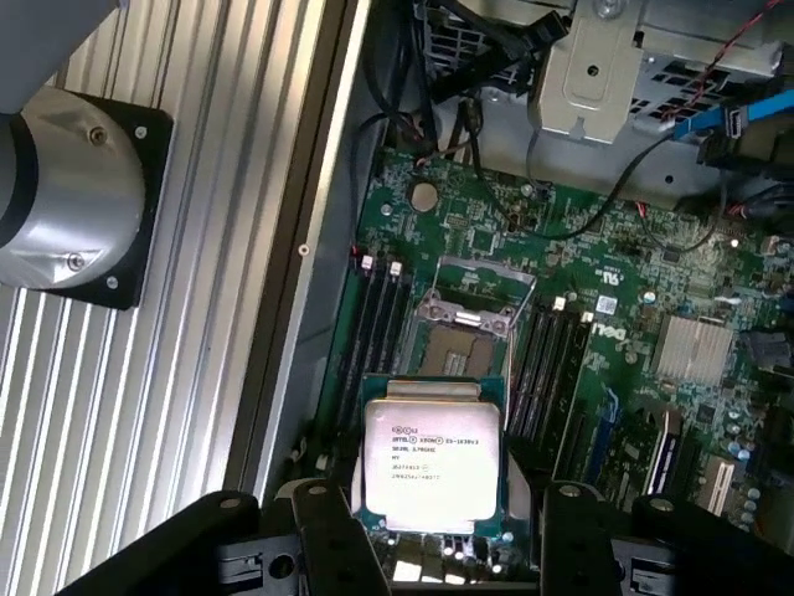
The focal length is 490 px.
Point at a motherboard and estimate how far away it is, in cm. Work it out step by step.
Location: (640, 394)
Opposite edges: (341, 306), (777, 396)
Apparent span = sqrt((777 - 341)^2 + (396 - 306)^2) = 445 px
Physical span: about 31.9 cm
Distance = focal length * physical span / apparent span = 490 * 31.9 / 445 = 35.1 cm
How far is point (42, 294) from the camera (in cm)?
40.1
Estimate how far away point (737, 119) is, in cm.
22.3
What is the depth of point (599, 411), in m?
0.354
